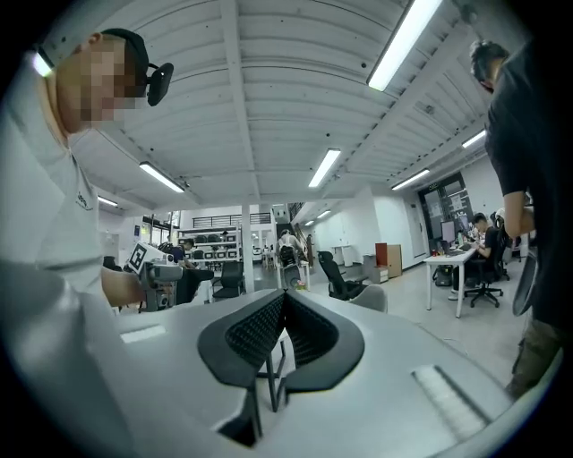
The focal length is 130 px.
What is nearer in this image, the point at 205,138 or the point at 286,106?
the point at 286,106

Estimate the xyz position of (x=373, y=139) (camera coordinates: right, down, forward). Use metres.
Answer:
(1.413, -1.375, 1.812)

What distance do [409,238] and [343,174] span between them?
3232 millimetres

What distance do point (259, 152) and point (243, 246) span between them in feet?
8.50

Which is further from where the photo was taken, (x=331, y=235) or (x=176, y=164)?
(x=331, y=235)

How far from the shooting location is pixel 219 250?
3355 mm

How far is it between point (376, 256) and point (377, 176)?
7.628ft

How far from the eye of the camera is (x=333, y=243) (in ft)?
18.41

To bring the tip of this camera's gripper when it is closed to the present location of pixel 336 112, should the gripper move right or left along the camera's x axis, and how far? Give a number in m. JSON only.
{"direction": "right", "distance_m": 0.668}

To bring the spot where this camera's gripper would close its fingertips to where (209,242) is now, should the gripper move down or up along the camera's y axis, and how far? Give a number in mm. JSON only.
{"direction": "down", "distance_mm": 478}

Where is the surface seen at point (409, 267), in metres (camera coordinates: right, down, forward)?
(3.865, 1.411, 3.344)

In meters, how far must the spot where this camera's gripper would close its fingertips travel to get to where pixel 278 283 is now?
3.63

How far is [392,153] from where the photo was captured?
2362mm

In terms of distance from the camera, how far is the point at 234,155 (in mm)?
2239

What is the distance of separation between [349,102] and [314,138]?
0.80 meters

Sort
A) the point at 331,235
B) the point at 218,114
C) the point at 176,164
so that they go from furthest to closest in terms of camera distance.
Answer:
the point at 331,235, the point at 176,164, the point at 218,114

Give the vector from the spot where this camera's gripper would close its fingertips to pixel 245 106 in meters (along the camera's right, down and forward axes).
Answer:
(-0.524, -1.512, 1.225)

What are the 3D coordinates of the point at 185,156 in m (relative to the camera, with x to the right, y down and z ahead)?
(-1.860, -1.213, 1.957)

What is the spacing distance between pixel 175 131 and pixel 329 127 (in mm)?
2329

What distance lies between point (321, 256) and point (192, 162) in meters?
2.90

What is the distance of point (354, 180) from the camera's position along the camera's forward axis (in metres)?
3.64

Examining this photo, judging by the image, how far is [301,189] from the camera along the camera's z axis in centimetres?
408.5

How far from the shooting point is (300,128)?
180.2 centimetres

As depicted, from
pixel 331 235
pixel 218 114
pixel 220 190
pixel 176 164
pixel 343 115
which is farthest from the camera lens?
pixel 331 235

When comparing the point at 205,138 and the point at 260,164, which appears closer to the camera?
the point at 205,138

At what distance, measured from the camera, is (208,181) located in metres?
2.94

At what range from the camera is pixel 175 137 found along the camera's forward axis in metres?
1.50
